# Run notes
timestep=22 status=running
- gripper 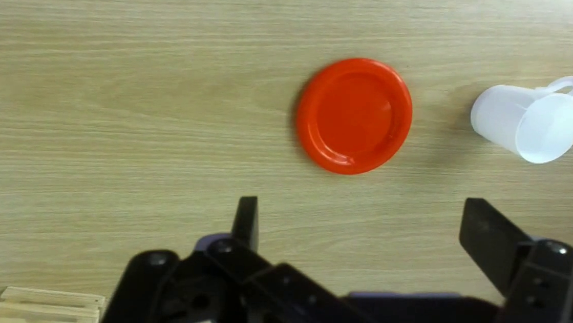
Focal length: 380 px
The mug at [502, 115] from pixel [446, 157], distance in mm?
92 mm

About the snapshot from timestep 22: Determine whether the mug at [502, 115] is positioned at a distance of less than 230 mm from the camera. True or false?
false

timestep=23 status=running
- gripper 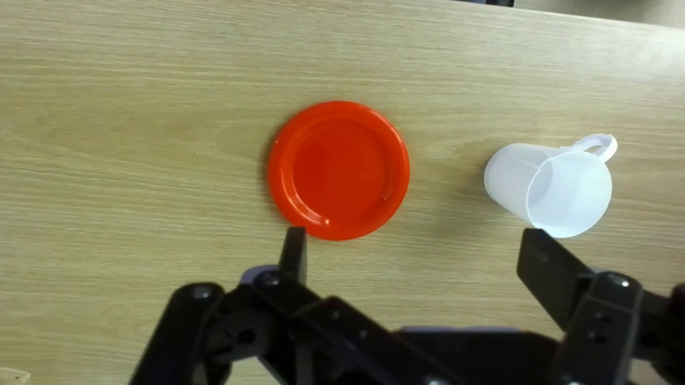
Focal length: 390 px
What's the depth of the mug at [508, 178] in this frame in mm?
355 mm

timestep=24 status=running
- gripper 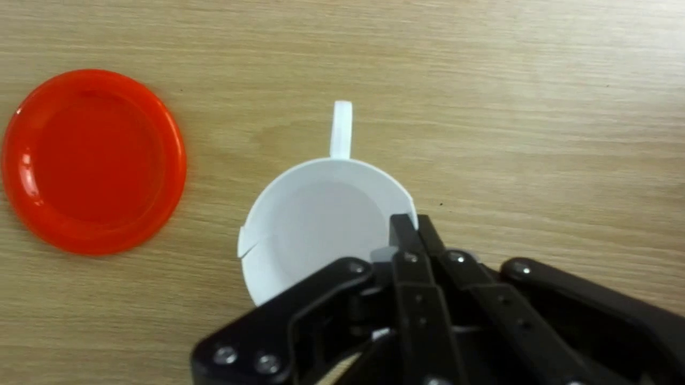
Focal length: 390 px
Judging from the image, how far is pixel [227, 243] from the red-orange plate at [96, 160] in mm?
115 mm

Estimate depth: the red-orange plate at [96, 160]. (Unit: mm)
293 mm

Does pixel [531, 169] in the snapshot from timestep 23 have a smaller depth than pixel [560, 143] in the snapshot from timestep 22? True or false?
true

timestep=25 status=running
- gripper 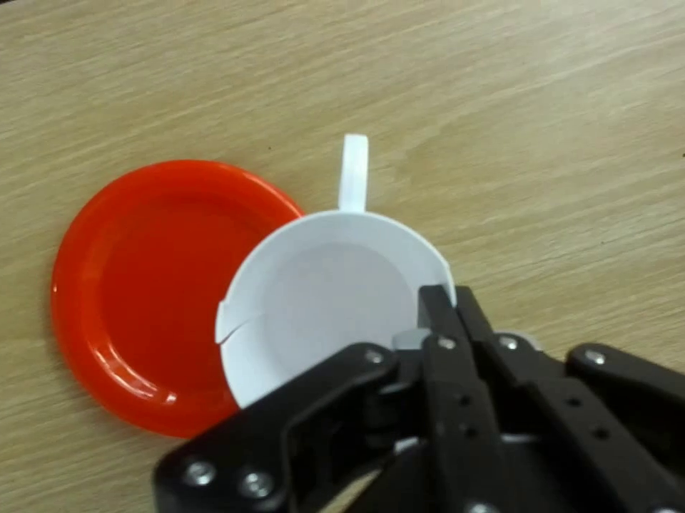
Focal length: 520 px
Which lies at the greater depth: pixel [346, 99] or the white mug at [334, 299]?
pixel [346, 99]

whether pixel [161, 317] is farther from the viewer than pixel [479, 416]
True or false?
true

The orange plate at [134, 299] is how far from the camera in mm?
262 mm

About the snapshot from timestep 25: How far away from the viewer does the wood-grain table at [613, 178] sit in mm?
270 mm

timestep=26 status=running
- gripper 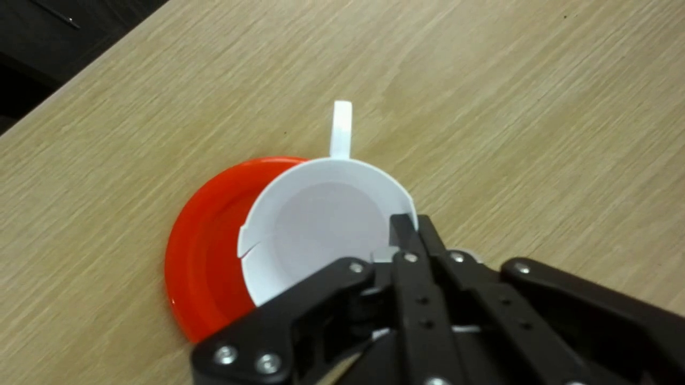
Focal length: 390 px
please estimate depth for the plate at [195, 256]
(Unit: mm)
238 mm

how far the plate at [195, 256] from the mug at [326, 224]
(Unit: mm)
100 mm

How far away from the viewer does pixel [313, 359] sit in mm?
103 mm

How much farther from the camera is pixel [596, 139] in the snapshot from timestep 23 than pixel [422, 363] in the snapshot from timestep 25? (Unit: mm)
227 mm

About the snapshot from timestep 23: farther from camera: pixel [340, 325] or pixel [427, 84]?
pixel [427, 84]

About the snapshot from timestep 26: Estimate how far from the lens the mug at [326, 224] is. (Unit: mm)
184 mm

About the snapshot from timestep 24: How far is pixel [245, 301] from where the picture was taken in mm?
297 mm

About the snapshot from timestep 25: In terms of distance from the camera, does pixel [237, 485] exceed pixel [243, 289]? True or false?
false

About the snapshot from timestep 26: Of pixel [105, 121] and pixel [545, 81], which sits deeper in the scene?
pixel [545, 81]

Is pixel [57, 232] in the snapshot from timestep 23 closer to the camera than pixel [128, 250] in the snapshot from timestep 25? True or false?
false

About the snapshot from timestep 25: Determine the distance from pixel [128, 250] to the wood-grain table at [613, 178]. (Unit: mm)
249 mm

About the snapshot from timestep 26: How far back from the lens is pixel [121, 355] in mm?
238 mm

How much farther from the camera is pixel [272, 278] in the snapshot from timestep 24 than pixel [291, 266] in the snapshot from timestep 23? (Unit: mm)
59 mm

